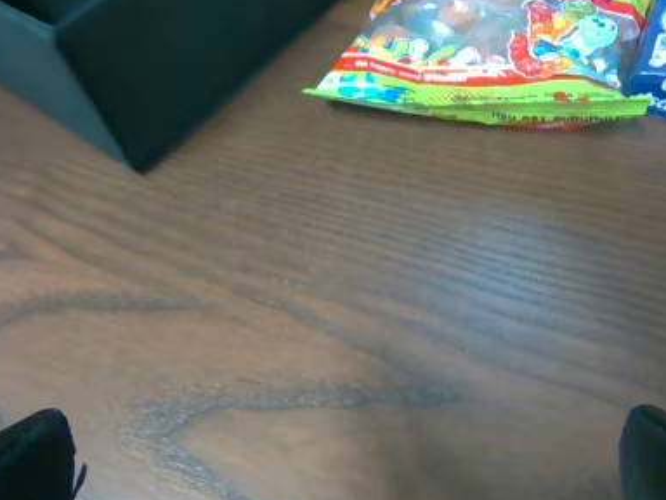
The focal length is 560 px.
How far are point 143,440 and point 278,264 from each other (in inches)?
3.21

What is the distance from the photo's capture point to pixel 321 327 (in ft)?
0.695

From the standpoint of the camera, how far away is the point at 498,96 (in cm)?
23.8

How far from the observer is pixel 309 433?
19.1 cm

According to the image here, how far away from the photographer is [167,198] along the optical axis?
0.255m

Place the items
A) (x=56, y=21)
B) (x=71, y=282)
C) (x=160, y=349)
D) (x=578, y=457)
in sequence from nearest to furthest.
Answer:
(x=578, y=457)
(x=160, y=349)
(x=71, y=282)
(x=56, y=21)

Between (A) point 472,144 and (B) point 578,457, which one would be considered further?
(A) point 472,144

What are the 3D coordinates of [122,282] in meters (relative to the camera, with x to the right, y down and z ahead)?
(-0.087, 0.013, 0.233)

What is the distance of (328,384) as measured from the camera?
0.200 meters

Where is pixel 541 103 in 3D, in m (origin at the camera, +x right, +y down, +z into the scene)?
(0.087, -0.061, 0.233)

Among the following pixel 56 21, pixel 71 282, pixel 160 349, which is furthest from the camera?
pixel 56 21

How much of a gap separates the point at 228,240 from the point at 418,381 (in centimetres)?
9.9

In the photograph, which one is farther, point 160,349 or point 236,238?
point 236,238

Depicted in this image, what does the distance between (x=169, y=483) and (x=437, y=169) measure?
16.2cm

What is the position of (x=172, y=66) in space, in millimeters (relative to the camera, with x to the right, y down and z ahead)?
(-70, -80, 246)

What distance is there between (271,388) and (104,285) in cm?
8.6

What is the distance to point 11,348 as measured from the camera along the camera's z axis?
0.222 metres

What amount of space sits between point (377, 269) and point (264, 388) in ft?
0.205

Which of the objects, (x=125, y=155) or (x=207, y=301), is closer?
(x=207, y=301)

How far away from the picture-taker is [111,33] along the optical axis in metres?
0.214

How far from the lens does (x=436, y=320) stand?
0.208 meters

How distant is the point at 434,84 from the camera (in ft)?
0.817

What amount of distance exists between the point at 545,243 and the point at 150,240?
6.45 inches
